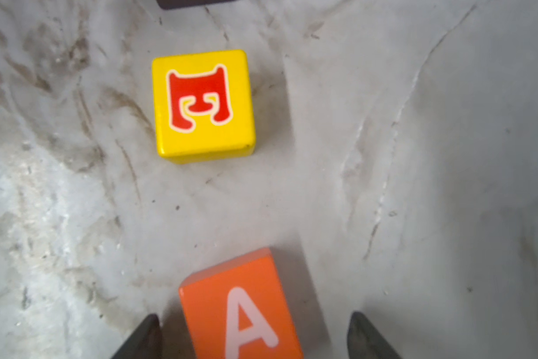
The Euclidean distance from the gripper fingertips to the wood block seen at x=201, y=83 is seven centimetres.
